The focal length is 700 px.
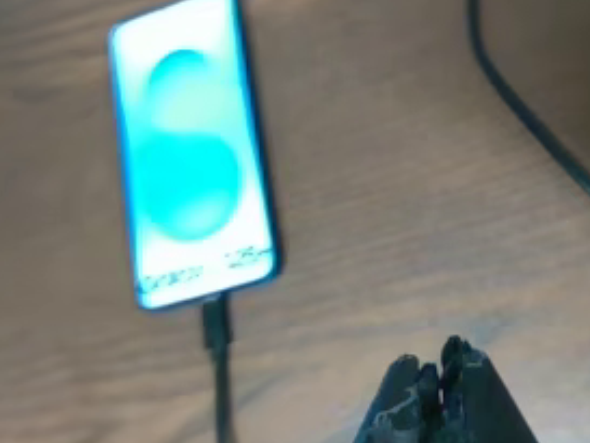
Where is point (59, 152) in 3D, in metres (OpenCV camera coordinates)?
(-0.124, -0.038, 0.403)

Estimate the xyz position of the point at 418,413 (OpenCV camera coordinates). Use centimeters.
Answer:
(1.4, 2.1, 7.9)

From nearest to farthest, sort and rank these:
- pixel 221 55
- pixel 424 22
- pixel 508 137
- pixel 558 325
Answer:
pixel 558 325 < pixel 508 137 < pixel 424 22 < pixel 221 55

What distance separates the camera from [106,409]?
0.365 meters

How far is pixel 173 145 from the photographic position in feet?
1.200

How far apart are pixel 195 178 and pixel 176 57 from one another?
68 millimetres

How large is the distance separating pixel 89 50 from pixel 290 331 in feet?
0.650

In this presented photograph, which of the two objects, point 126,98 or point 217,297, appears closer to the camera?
point 217,297

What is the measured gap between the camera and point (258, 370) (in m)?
0.337

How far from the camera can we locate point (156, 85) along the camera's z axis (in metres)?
0.376

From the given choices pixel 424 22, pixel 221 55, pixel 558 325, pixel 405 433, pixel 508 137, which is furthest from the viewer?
pixel 221 55

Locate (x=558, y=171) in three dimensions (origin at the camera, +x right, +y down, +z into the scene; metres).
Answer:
(0.116, -0.021, 0.295)

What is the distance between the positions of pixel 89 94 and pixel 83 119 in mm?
15

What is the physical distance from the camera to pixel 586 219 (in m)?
0.287

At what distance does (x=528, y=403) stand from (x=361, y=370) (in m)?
0.074

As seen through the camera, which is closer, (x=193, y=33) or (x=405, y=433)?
(x=405, y=433)

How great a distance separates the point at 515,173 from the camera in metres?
0.303

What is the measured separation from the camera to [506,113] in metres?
0.309

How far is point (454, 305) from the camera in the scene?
0.305 m

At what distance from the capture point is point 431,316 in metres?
0.309

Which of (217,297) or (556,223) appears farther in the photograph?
(217,297)

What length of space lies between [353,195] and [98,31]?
0.182 meters

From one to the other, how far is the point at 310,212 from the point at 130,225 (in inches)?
3.66
